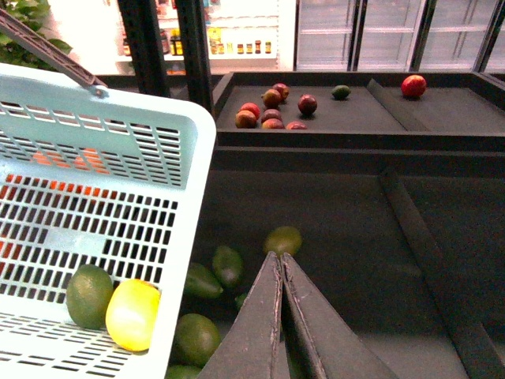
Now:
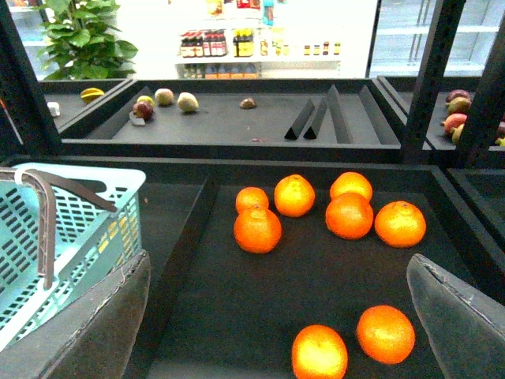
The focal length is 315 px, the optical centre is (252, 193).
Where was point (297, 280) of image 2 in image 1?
hidden
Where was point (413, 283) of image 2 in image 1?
on the gripper
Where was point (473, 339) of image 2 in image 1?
on the gripper
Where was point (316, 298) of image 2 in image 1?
hidden
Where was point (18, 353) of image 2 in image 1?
on the gripper
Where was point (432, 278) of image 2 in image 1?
on the gripper
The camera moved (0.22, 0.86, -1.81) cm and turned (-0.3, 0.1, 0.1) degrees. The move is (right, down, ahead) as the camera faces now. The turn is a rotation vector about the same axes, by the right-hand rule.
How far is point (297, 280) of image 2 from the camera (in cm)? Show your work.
Same point in image 1: hidden, so can't triangulate
Depth ≈ 59.9 cm
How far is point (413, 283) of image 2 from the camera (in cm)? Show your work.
Same point in image 1: it moves with the camera, so can't triangulate
Depth ≈ 9.7 cm
